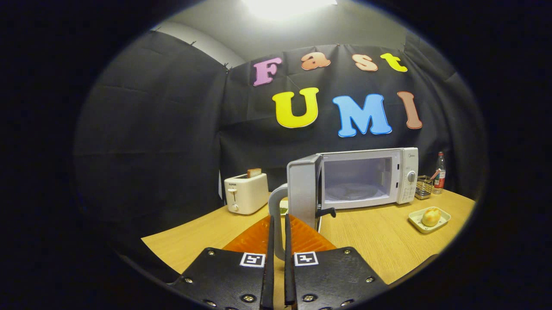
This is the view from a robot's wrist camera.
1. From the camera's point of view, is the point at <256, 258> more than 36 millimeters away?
yep
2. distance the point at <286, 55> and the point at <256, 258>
1404 millimeters
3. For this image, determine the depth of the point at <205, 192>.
864 millimeters
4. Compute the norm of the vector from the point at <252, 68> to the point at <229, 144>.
842 millimeters
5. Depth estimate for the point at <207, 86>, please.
883 millimeters
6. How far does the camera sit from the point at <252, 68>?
1012 millimeters
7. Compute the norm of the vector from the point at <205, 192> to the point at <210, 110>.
707 millimeters
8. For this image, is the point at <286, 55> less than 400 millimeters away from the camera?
nope
